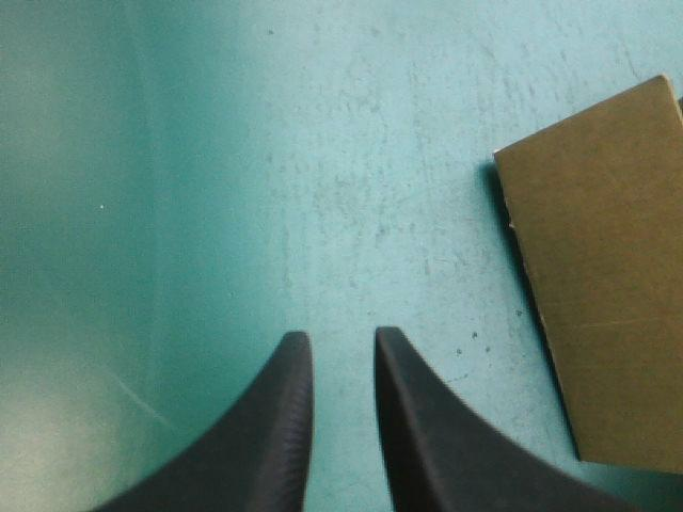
<question>Which is the more faraway one, the spot at pixel <142, 171> or the spot at pixel <480, 29>?</question>
<answer>spot at pixel <480, 29></answer>
<question>If I'm looking through this camera, how far away is the spot at pixel <557, 136>, in inches? Number only.</question>
<answer>11</answer>
<question>Tell me the distance from the viewpoint to the spot at pixel <481, 388>. Report lengths in inches. Number only.</question>
<answer>12</answer>
<question>Compute the depth of the spot at pixel <173, 438> in camera coordinates. Report lengths in inches. Number only.</question>
<answer>11</answer>
<question>Distance from the spot at pixel <480, 29> to the spot at pixel <481, 388>, in inches? Number only.</question>
<answer>9</answer>
<question>Tell me the distance from the camera to the spot at pixel <24, 31>. Report lengths in inches. Number only.</question>
<answer>12</answer>
<question>Give the depth of the spot at pixel <567, 303> relative to the camera. Report lengths in inches. Number only.</question>
<answer>11</answer>
<question>Estimate the true distance between the spot at pixel <173, 438> and the spot at pixel <557, 136>. Report lengths in inches. Number only.</question>
<answer>10</answer>
